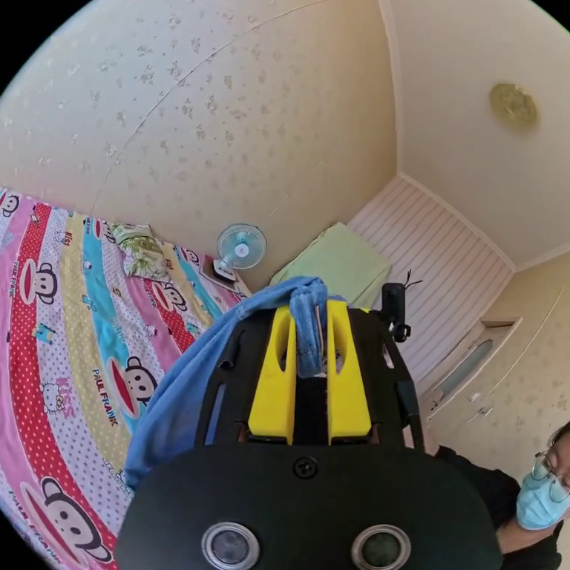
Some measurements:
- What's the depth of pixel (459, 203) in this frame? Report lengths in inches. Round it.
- 74 inches.
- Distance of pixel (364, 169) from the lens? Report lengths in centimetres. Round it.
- 198 centimetres.
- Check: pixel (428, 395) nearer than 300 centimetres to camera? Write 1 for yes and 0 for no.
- 1
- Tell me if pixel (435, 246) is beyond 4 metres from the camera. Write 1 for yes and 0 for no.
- 0
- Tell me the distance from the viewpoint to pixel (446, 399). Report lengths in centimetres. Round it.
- 125 centimetres.
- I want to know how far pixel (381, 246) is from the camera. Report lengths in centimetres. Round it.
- 238 centimetres.
